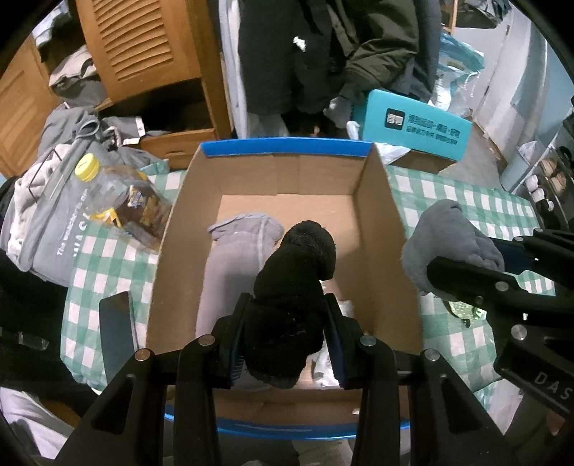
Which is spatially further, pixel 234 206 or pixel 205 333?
pixel 234 206

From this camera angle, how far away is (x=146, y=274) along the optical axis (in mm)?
301

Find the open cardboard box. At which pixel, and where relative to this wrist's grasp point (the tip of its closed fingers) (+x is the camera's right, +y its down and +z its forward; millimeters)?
[380,229], offset (109, -48, 104)

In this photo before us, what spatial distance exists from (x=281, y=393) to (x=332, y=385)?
63mm

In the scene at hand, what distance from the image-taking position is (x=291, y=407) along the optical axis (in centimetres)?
19.1

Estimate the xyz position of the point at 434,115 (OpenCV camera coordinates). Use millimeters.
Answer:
(378, -321, 396)

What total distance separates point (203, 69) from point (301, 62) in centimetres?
28.9

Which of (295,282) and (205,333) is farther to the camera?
(205,333)

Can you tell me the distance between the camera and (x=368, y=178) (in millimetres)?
268

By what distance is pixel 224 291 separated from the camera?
227mm

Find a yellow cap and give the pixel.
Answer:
[87,168]

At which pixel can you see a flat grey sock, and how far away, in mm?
(233,258), 239 mm

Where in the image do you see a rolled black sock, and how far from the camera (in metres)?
(294, 287), 0.099 metres

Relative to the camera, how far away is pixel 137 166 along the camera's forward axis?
649mm

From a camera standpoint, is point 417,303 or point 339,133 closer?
point 417,303

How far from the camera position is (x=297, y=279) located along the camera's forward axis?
0.102 meters

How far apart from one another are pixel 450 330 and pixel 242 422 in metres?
0.303

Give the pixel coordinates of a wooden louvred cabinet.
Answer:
(144,47)

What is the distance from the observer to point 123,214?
0.200 metres

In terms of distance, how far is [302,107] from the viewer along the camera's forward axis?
1.617 feet

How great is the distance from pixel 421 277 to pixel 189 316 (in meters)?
0.236

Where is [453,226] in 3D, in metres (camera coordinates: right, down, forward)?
(0.087, -0.008, 0.090)
